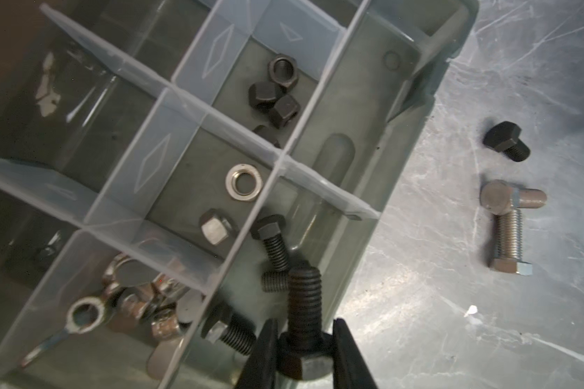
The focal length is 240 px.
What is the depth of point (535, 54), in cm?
21.6
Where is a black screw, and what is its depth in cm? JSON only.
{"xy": [501, 139], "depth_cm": 18.9}
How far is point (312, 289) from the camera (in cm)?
7.9
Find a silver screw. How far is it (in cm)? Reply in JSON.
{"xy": [503, 198], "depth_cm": 18.4}
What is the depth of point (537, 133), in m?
0.214
